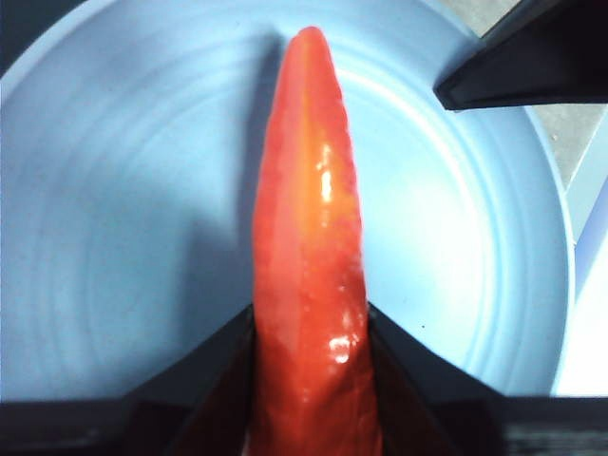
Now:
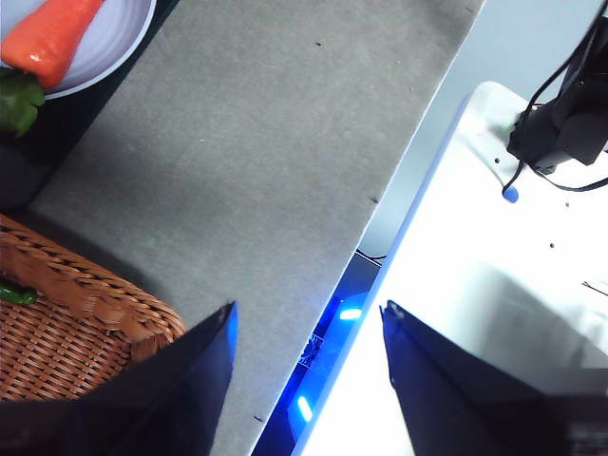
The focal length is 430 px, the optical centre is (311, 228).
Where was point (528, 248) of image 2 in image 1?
out of view
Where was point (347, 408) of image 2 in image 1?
out of view
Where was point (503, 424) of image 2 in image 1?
on the gripper
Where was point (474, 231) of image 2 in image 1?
out of view
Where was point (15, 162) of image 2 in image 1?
out of view
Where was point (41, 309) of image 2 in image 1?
out of view
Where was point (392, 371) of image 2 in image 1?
on the gripper
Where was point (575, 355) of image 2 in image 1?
out of view
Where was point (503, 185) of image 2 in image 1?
out of view
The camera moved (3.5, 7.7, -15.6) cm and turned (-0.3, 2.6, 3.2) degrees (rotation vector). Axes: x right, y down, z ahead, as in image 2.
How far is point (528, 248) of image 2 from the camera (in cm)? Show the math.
Same point in image 1: out of view, so can't triangulate
Depth by eye: about 44.1 cm
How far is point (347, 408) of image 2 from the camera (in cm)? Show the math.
Same point in image 1: out of view, so can't triangulate
Depth by eye: about 37.4 cm
